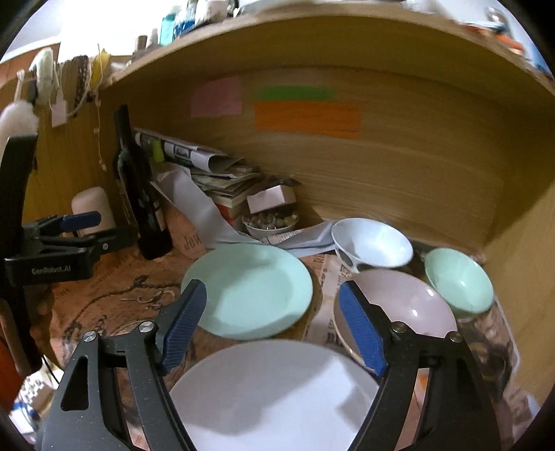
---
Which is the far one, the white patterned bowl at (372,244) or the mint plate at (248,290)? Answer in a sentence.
The white patterned bowl is further.
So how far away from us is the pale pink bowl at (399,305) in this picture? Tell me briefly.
Somewhere near 9.1 inches.
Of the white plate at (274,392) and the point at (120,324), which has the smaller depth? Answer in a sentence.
Pretty sure it's the white plate at (274,392).
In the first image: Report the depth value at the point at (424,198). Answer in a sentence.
It's 12.3 inches away.
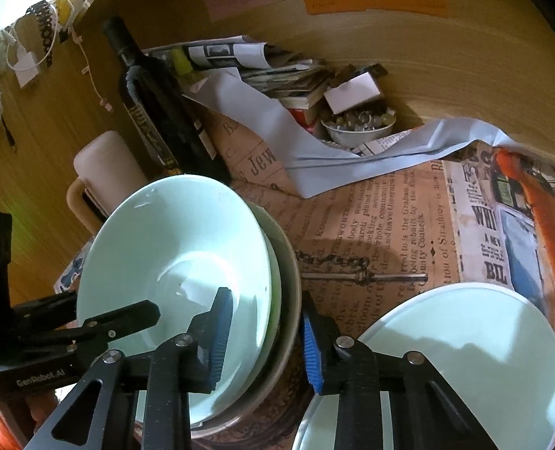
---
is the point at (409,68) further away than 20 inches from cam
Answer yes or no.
No.
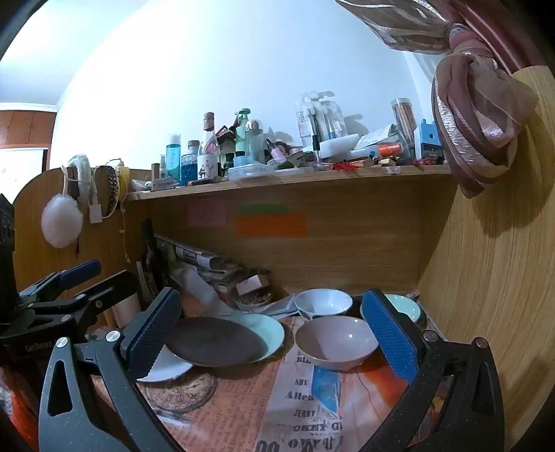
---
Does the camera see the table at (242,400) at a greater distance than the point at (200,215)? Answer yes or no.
No.
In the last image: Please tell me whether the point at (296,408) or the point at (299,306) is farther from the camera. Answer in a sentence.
The point at (299,306) is further away.
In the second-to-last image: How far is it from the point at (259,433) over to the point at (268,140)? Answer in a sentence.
They're about 11.3 inches apart.
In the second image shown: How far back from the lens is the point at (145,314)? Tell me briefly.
5.1 inches, roughly.
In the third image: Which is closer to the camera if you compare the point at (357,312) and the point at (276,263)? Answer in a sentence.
The closer one is the point at (357,312).
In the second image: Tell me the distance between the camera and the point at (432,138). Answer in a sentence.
I'd estimate 10.1 inches.
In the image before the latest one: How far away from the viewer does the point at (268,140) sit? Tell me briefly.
Roughly 10.8 inches from the viewpoint.
